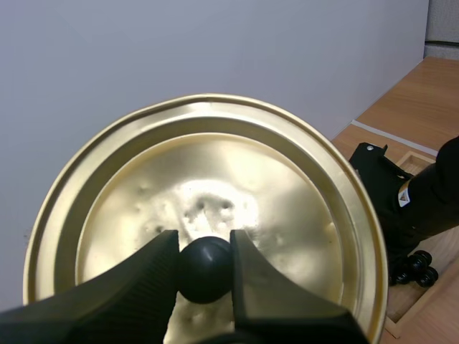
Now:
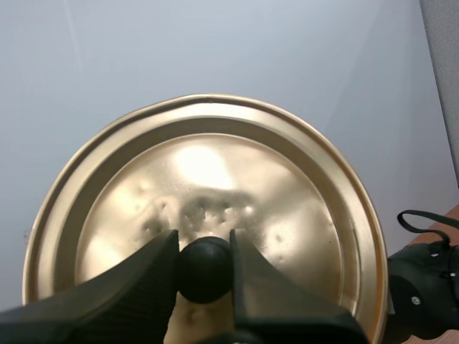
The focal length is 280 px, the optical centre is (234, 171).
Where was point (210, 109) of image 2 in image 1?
moved
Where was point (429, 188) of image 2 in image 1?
[398, 45]
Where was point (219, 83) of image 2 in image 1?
out of view
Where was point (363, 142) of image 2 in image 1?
out of view
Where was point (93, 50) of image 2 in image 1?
out of view
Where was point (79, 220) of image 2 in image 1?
moved
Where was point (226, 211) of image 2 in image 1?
moved
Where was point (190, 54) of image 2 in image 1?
out of view
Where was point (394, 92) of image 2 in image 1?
out of view
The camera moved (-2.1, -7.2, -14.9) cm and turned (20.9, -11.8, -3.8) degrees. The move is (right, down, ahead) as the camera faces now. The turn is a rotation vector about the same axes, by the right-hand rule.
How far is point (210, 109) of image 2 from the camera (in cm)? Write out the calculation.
Same point in image 1: it moved, so can't triangulate
Estimated depth ≈ 14.8 cm
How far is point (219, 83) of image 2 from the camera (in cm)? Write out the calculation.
Same point in image 1: out of view, so can't triangulate
Estimated depth ≈ 45.7 cm
